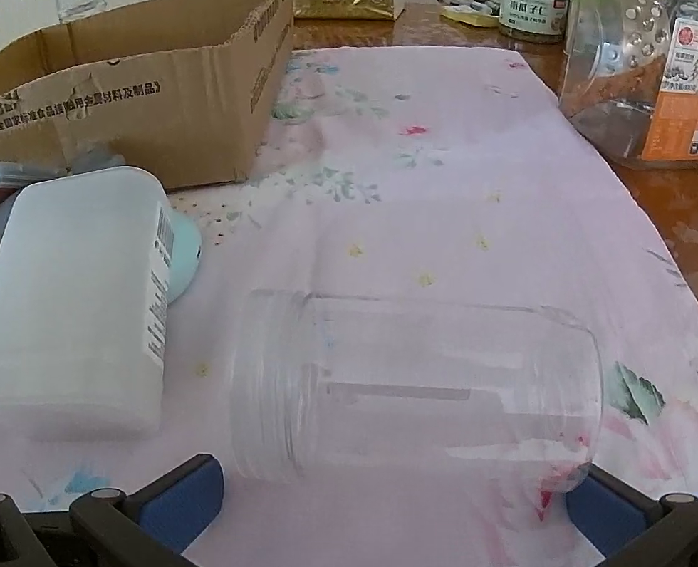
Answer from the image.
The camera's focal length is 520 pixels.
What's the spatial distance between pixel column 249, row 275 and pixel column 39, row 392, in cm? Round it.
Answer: Roughly 10 centimetres
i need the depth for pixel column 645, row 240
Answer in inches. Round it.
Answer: Roughly 9 inches
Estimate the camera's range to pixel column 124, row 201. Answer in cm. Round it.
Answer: Roughly 16 centimetres
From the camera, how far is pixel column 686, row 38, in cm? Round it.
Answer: Roughly 22 centimetres
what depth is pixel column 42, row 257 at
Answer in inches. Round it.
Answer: Roughly 6 inches
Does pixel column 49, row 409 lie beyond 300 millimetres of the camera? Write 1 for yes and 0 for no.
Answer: 0
